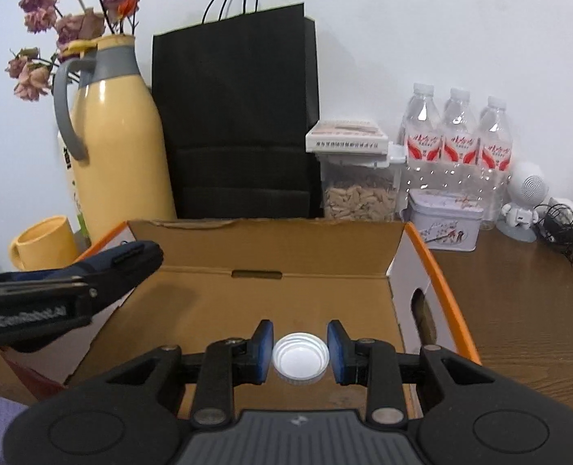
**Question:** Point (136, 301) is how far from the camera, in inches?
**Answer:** 12.0 inches.

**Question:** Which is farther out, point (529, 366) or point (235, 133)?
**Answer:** Point (235, 133).

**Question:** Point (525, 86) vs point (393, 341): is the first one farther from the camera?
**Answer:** Yes.

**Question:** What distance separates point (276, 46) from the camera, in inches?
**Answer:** 13.3 inches.

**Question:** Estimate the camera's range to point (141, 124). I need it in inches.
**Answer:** 12.9 inches.

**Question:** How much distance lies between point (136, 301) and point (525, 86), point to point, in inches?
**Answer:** 26.3 inches.

